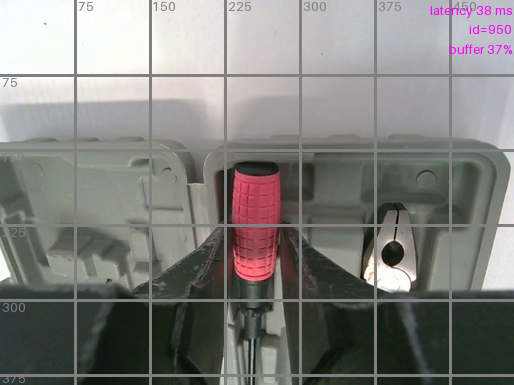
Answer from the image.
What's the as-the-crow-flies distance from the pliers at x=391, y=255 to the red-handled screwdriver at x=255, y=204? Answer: roughly 68 mm
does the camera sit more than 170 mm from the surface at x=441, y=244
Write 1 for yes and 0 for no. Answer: 0
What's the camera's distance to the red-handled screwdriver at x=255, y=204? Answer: roughly 131 mm
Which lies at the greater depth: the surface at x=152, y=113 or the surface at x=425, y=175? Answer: the surface at x=152, y=113
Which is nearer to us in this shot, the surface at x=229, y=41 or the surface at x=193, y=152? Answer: the surface at x=229, y=41
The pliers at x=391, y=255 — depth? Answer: roughly 144 mm
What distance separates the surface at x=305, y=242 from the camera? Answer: roughly 114 mm
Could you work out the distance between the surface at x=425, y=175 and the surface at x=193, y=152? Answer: roughly 110 mm
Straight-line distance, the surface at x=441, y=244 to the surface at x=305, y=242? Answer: roughly 66 mm
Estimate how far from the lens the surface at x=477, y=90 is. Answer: roughly 129 mm
